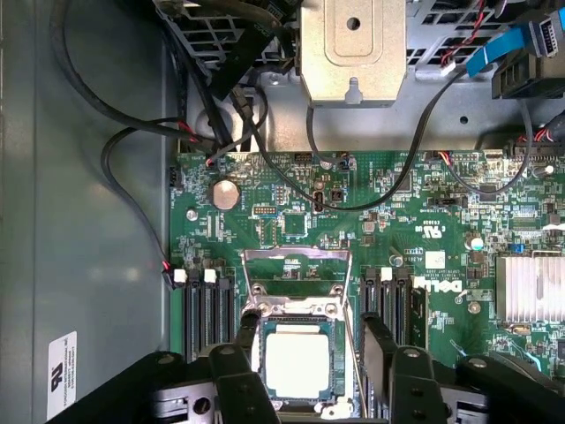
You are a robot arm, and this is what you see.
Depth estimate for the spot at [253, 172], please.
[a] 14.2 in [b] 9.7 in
[b] 9.7 in
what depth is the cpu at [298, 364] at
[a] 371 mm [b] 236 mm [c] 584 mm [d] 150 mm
[b] 236 mm
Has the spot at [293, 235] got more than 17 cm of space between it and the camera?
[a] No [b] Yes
[b] Yes
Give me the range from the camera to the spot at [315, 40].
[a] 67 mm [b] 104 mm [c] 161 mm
[c] 161 mm
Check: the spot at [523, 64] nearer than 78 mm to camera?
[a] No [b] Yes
[a] No
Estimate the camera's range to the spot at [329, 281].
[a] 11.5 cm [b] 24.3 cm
[b] 24.3 cm
